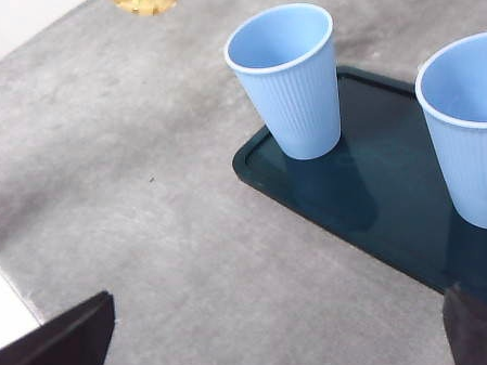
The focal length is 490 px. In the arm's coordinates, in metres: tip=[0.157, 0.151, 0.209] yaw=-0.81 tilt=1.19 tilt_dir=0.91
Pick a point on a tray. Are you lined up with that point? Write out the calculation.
Tray: pixel (379, 191)
Spot straight below the gripper: below the picture
Gap right in the picture ~ 0.018 m
Gap up in the picture ~ 0.202 m
Picture right, in the arm's axes = (cos(yaw), sin(yaw)) = (cos(-0.81), sin(-0.81)) = (0.689, -0.724)
Picture up, in the arm's axes = (-sin(yaw), cos(yaw)) = (0.724, 0.689)
Move = gap right * picture right + gap up * picture up = 0.018 * (0.689, -0.724) + 0.202 * (0.724, 0.689) = (0.159, 0.126) m
Goal = tip + move = (0.157, 0.151) + (0.159, 0.126) = (0.316, 0.277) m
Distance to move = sqrt(0.159**2 + 0.126**2) = 0.203 m
Lined up (within 0.02 m)? 0.203 >= 0.02, so no
